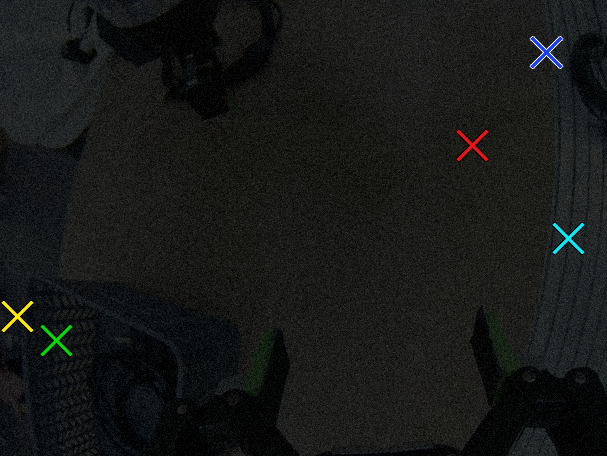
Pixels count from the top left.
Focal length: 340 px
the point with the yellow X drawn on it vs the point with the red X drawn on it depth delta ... 52.2 inches
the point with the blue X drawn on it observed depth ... 11.5 inches
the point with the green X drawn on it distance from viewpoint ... 12.5 inches
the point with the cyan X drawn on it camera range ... 11.0 inches
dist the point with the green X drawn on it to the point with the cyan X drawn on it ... 22.7 inches
